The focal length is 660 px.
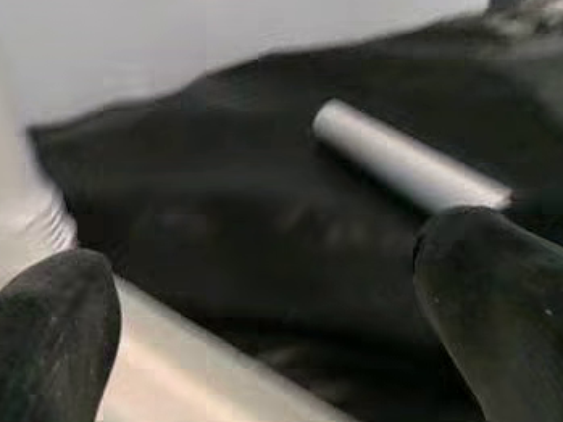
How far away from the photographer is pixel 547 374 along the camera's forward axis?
74mm

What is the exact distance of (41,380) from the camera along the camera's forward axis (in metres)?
0.067

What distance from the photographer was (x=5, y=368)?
0.214ft

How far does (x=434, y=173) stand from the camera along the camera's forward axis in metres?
0.347

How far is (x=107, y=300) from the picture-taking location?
0.089 meters

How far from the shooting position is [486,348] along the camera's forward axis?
0.283ft

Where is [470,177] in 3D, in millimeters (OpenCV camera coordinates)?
(96, -17, 348)

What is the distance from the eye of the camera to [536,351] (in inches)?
2.97

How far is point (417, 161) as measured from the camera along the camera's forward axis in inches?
14.03

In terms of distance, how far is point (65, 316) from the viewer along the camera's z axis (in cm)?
7.5

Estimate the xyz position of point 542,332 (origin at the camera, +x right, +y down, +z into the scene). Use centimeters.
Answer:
(2.8, 1.3, 7.5)

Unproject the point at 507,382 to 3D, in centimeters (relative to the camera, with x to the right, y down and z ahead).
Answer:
(2.6, 2.0, 8.1)
